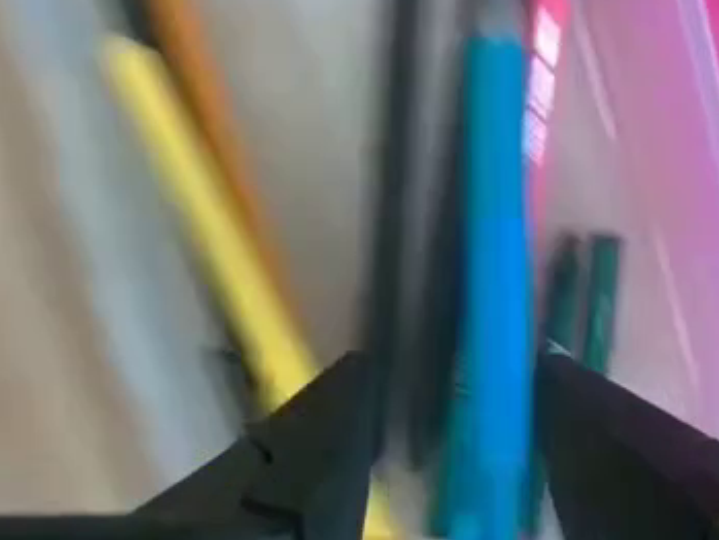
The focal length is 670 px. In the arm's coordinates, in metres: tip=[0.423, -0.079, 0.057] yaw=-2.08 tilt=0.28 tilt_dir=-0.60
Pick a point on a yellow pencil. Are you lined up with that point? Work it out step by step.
Yellow pencil: at (281, 363)
Where the gripper would land: (426, 319)
Error right in the picture ≈ -0.034 m
Error up in the picture ≈ -0.009 m
Picture right, in the arm's axes = (cos(yaw), sin(yaw)) = (cos(-2.08), sin(-2.08)) = (-0.487, -0.873)
Picture up, in the arm's axes = (-sin(yaw), cos(yaw)) = (0.873, -0.487)
Move = error right · picture right + error up · picture up = -0.034 · (-0.487, -0.873) + (-0.009) · (0.873, -0.487) = (0.009, 0.034) m
Goal = tip + move = (0.423, -0.079) + (0.009, 0.034) = (0.432, -0.045) m
Distance to move = √(0.009² + 0.034²) = 0.035 m
Lined up (within 0.02 m)? 0.035 ≥ 0.02, so no
